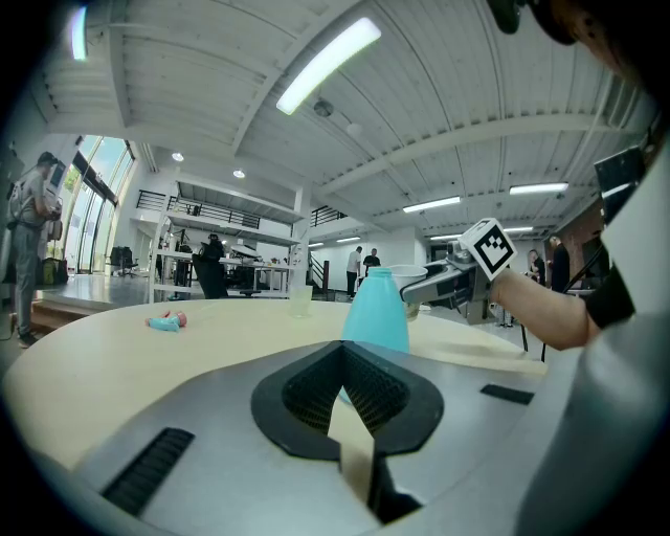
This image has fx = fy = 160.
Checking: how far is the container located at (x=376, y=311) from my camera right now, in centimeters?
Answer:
roughly 14.8 cm
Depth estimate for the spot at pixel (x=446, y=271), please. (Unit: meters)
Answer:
roughly 0.223 m
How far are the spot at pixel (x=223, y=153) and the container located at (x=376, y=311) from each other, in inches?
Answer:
roughly 123.9 in
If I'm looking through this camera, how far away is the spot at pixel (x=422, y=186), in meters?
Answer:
roughly 2.840 m
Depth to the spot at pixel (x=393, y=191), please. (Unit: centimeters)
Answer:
roughly 317.9 cm
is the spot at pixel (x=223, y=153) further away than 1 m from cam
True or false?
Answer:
true
